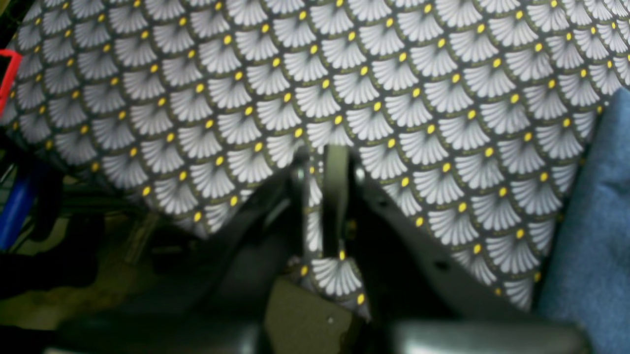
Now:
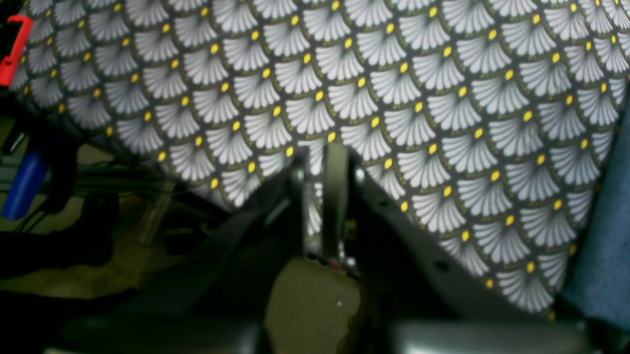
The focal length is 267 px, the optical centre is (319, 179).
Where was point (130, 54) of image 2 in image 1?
[118, 93]
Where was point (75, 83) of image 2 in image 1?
[63, 120]
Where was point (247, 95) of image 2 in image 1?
[230, 132]
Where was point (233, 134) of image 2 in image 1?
[216, 169]
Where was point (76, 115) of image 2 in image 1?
[62, 152]
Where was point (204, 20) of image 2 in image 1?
[190, 61]
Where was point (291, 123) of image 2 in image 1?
[271, 158]
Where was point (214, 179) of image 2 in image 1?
[198, 212]
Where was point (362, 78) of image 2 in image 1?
[339, 116]
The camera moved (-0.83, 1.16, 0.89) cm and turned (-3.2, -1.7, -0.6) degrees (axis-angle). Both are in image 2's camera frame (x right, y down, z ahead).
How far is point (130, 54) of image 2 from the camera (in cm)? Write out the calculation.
In image 1: (118, 93)
Lens distortion: small
Without the rotation = (118, 93) rotated by (3.2, 1.7, 0.6) degrees = (127, 76)
Parallax in y = 76 - 54 = 22 px
Pixels from centre = 76 - 179 = -103 px
Depth = (focal length * move down - pixels from centre * move ahead) / parallax = (267 * 1.16 - (-103) * 0.89) / 22 = (309.72 - (-91.67)) / 22 = 401.39 / 22 = 18.2 cm
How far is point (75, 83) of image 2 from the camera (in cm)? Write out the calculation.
In image 1: (63, 120)
Lens distortion: small
Without the rotation = (63, 120) rotated by (3.2, 1.7, 0.6) degrees = (75, 103)
Parallax in y = 103 - 83 = 20 px
Pixels from centre = 103 - 179 = -76 px
Depth = (focal length * move down - pixels from centre * move ahead) / parallax = (267 * 1.16 - (-76) * 0.89) / 20 = (309.72 - (-67.64)) / 20 = 377.36 / 20 = 18.9 cm
